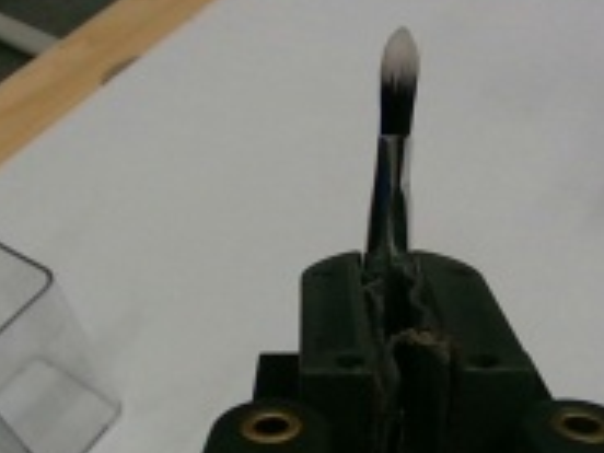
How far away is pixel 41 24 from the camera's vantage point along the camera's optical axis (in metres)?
1.807

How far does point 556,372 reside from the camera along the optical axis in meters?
0.298

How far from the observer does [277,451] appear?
67 millimetres

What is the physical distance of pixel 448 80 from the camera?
1.470 feet

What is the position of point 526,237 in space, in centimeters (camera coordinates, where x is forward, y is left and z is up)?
(35.4, -11.2, -0.6)

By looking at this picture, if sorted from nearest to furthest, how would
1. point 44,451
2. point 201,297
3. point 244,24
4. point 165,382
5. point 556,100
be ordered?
point 44,451 → point 165,382 → point 201,297 → point 556,100 → point 244,24

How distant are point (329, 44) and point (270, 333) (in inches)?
9.28

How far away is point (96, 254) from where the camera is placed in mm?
370

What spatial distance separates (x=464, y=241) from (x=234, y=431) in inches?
11.74

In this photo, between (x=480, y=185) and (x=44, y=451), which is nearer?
(x=44, y=451)

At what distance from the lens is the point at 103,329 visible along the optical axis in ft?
1.100

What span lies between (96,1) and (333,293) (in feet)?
6.353

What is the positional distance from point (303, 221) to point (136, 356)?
0.111 meters

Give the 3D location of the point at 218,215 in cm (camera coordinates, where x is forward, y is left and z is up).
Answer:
(38.3, 4.4, 0.5)

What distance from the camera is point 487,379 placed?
0.075m

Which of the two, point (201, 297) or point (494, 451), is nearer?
point (494, 451)

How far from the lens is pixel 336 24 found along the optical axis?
50.2cm

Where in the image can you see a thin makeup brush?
(402,113)
